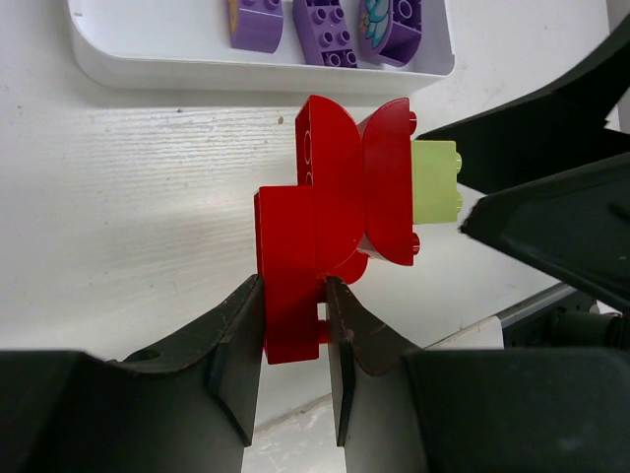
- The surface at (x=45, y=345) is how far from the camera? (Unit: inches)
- Roughly 7.9 inches.
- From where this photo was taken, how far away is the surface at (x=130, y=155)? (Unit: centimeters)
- Roughly 22.4 centimeters.
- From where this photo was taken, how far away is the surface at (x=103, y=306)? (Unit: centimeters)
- Roughly 21.5 centimeters.
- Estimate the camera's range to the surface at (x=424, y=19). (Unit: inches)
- Roughly 12.4 inches.
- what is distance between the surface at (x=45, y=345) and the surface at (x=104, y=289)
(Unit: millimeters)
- Roughly 39 millimeters.
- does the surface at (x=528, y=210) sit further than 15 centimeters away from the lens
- No.
